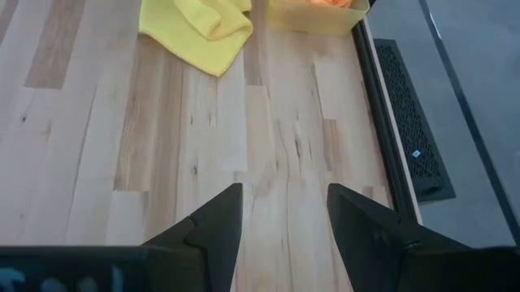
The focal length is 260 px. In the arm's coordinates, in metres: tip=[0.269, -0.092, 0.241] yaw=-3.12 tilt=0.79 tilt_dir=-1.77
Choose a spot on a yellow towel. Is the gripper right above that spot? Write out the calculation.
Yellow towel: pixel (201, 27)
Going straight down, the gripper lands at: (224, 239)
Offset right in the picture ≈ -0.063 m
Offset up in the picture ≈ 0.340 m
Picture right, in the arm's axes = (cos(yaw), sin(yaw)) = (cos(-3.12), sin(-3.12)) = (-1.000, -0.022)
Picture up, in the arm's axes = (-sin(yaw), cos(yaw)) = (0.022, -1.000)
Move = offset right × picture right + offset up × picture up = -0.063 × (-1.000, -0.022) + 0.340 × (0.022, -1.000) = (0.070, -0.339) m
Goal = tip + move = (0.269, -0.092) + (0.070, -0.339) = (0.339, -0.431) m
Length of the move = √(0.070² + (-0.339)²) = 0.346 m
Lined up (within 0.02 m)? 0.346 ≥ 0.02, so no
